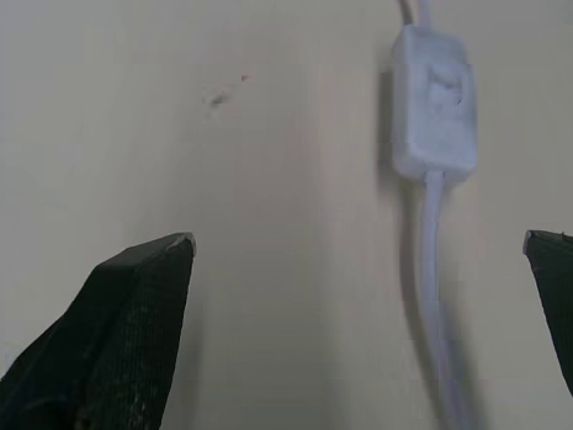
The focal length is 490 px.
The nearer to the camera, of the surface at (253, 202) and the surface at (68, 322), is the surface at (68, 322).
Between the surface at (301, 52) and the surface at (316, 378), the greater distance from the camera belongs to the surface at (301, 52).
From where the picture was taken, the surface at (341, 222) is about 16.1 centimetres away.
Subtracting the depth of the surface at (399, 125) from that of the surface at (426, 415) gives -2.4 centimetres.
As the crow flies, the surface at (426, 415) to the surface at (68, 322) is 10.2 centimetres.
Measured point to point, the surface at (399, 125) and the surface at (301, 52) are 6.0 centimetres apart.
